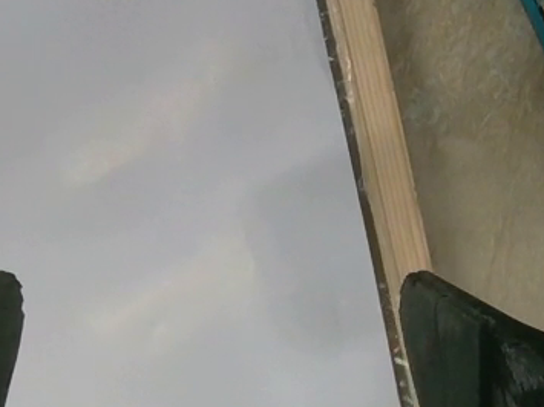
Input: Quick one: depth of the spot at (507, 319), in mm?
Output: Roughly 115 millimeters
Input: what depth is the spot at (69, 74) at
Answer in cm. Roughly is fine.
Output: Roughly 26 centimeters
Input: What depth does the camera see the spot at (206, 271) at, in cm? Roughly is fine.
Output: Roughly 26 centimeters
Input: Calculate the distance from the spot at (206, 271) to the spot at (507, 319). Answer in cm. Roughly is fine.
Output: Roughly 15 centimeters
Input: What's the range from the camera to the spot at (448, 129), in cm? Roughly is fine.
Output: Roughly 23 centimeters
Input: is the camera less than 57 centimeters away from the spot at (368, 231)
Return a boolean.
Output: True
